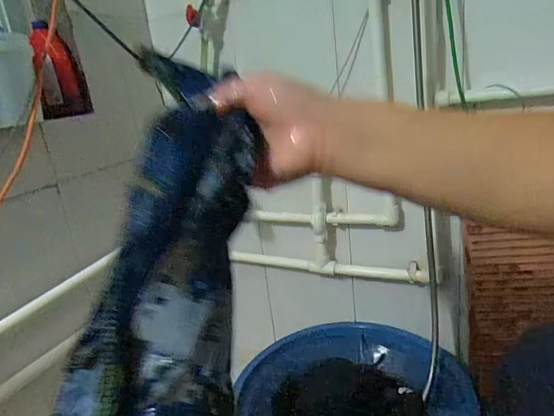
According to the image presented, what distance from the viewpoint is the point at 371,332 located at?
1020mm

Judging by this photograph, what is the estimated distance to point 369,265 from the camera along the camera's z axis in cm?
99.0

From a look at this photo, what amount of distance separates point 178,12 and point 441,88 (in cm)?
66.0

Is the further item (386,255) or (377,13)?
(386,255)

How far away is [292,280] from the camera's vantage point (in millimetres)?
1213

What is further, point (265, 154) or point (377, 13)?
point (377, 13)

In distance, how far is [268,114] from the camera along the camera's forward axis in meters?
0.293

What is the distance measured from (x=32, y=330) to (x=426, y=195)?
0.761m

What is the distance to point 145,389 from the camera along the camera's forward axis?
22.8 cm

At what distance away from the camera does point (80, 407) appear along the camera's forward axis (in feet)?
0.754

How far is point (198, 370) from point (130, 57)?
81.5 centimetres

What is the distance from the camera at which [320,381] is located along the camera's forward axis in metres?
0.874

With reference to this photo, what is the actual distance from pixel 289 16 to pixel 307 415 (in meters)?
0.871

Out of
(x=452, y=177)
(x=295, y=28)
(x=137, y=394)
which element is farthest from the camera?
(x=295, y=28)

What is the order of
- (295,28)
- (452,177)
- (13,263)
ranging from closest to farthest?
(452,177) < (13,263) < (295,28)

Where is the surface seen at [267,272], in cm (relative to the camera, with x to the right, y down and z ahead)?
(-2.7, 19.1, 120.1)

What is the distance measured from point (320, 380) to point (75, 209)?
646 mm

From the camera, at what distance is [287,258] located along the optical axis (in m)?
1.040

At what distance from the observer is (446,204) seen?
30.2 cm

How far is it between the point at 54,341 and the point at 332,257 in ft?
2.042

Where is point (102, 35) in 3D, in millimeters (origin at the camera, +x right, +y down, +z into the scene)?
(-368, -363, 852)

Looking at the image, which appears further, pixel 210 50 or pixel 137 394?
pixel 210 50

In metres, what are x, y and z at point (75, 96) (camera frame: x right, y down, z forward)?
(-0.443, -0.244, 0.890)
